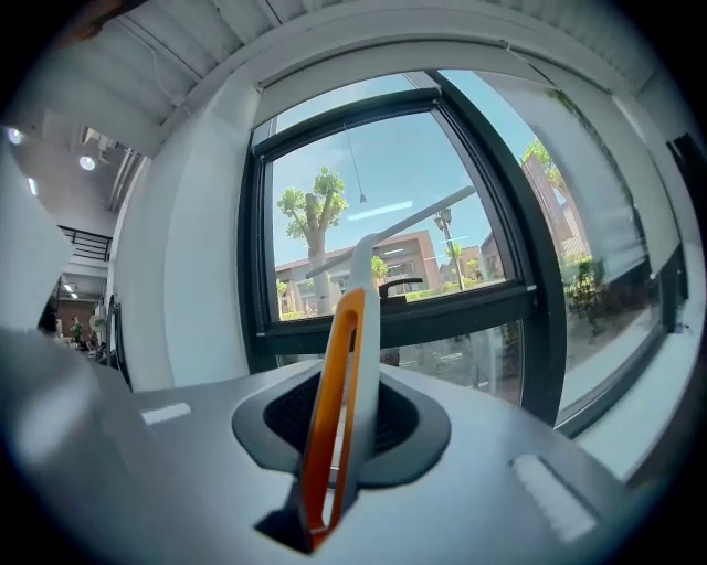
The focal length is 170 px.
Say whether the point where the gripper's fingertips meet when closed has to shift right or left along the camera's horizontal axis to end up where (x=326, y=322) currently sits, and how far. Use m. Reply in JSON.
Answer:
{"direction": "left", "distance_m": 0.056}

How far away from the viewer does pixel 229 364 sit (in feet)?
1.39

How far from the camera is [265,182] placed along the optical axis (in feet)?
2.05

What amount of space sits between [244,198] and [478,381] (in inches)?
41.81

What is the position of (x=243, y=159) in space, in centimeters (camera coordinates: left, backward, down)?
(46.9, -58.4, -53.6)

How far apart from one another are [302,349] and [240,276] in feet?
1.06

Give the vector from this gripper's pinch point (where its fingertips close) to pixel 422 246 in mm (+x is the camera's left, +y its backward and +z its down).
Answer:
(-234, -377, -152)

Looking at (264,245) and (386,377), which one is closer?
(386,377)

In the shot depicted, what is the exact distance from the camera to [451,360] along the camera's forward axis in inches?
17.18

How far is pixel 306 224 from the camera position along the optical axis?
1.943 ft

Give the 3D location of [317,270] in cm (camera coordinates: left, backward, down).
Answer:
(10.5, -56.3, -2.7)

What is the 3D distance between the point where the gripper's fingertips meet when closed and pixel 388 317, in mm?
328

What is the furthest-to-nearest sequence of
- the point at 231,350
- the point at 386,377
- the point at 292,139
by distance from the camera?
the point at 292,139 > the point at 231,350 > the point at 386,377

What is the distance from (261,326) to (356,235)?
435 mm

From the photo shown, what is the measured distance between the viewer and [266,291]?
0.56 metres

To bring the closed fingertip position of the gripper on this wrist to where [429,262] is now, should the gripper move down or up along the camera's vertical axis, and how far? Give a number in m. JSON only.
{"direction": "up", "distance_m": 0.104}

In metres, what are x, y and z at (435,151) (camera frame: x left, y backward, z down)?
(-0.323, -0.491, -0.471)

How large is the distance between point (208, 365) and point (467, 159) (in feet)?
3.41

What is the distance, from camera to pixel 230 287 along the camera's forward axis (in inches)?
19.31

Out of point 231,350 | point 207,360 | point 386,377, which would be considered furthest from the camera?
point 231,350

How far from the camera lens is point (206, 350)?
371 millimetres

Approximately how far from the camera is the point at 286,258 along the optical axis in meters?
0.60

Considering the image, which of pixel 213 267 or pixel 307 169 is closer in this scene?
pixel 213 267

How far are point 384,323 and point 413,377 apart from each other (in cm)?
35.1

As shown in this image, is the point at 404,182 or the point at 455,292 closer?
the point at 455,292

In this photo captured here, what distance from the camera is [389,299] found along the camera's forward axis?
45.6 centimetres

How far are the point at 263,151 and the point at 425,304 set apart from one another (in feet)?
2.88
